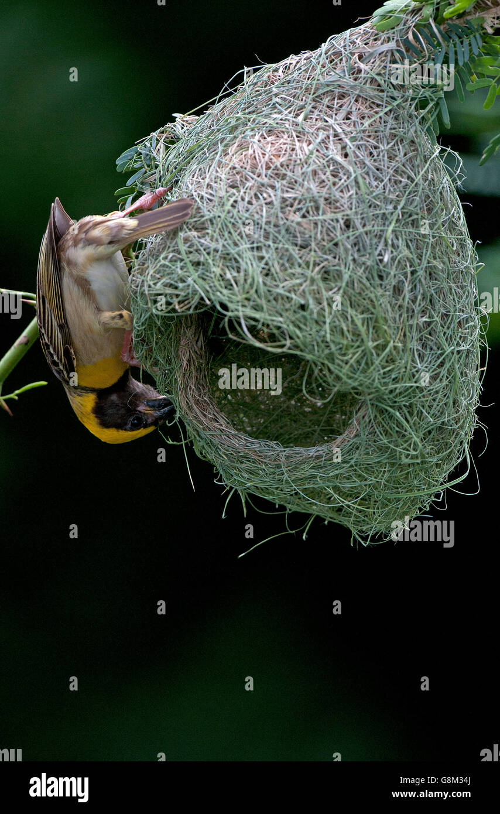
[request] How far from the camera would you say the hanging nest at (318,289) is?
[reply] 34 cm.
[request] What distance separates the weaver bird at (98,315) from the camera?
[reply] 41 cm.
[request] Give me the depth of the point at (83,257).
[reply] 39 cm.
